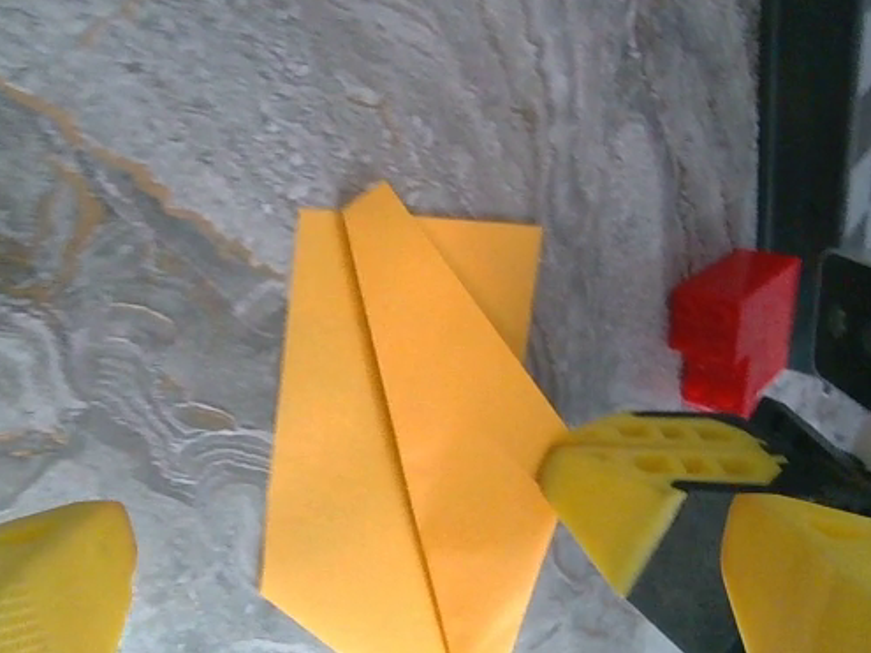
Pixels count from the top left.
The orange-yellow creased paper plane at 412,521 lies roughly 122 mm from the fingertips.
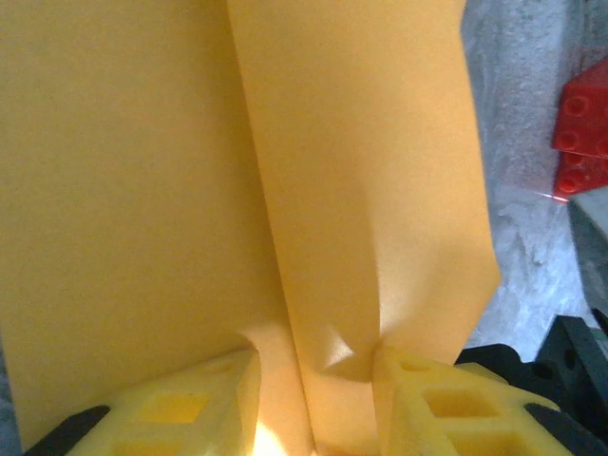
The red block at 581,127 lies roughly 167 mm from the fingertips.
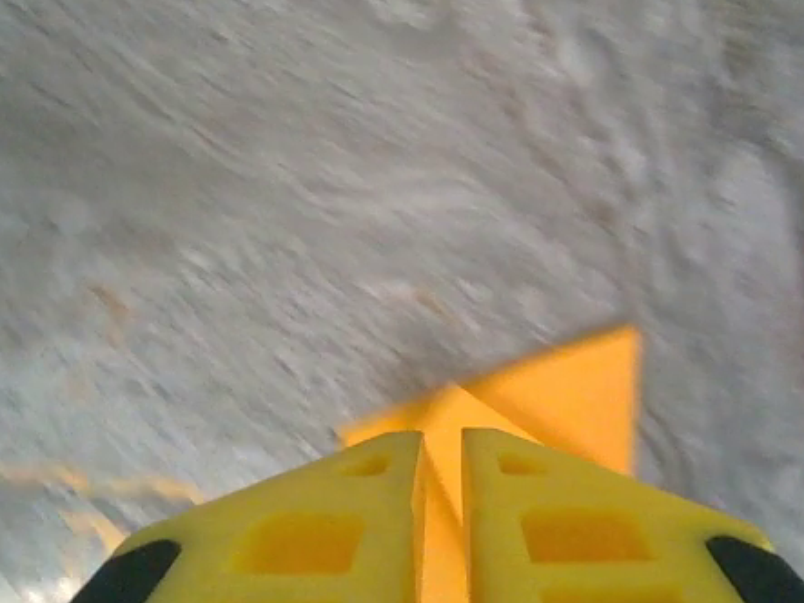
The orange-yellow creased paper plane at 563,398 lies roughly 109 mm from the fingertips.
